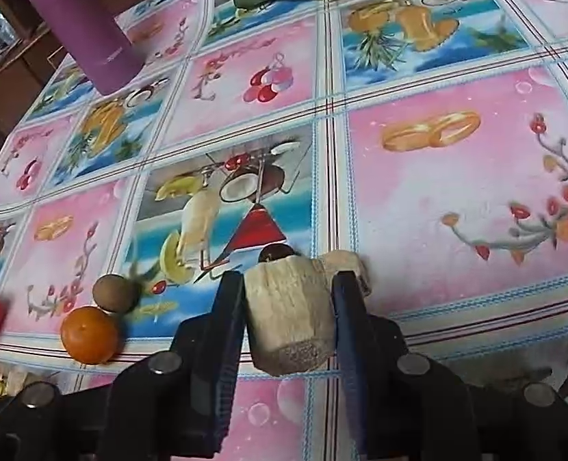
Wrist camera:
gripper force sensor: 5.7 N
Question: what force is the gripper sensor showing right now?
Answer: the gripper force sensor reads 5.7 N.

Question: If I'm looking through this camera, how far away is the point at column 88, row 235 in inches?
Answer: 11.2 in.

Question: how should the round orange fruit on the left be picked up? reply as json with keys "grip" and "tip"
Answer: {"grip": "gentle", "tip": "close slowly around its sides so it doesn't roll away or get squashed"}

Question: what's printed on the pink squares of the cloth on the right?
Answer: rings and a flowery branch

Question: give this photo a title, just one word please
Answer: grasping

